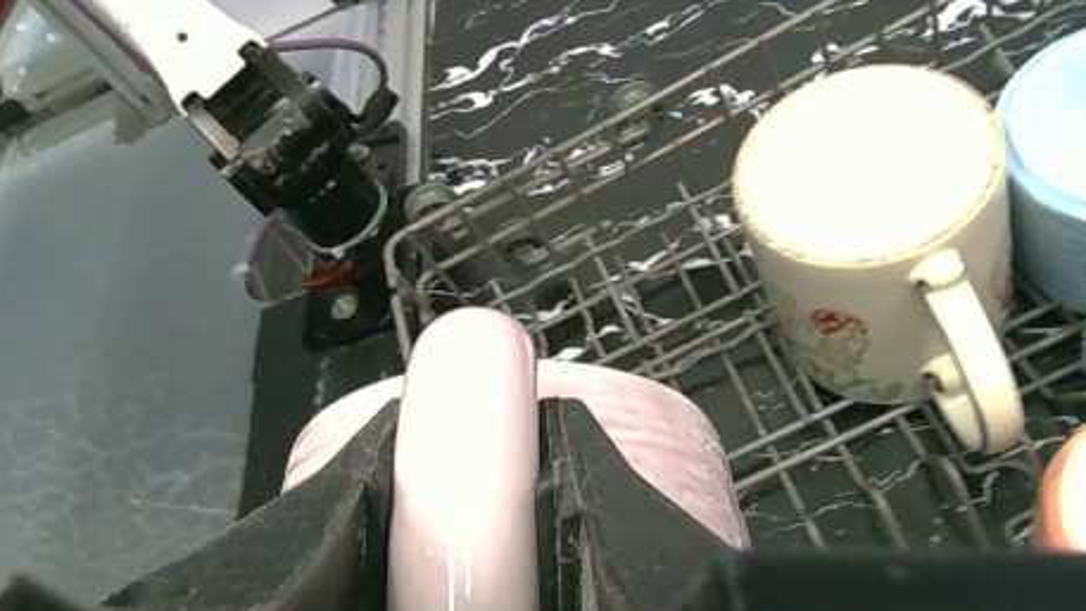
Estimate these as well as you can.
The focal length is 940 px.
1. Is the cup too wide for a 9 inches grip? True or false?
False.
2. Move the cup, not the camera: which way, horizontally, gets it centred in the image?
Left.
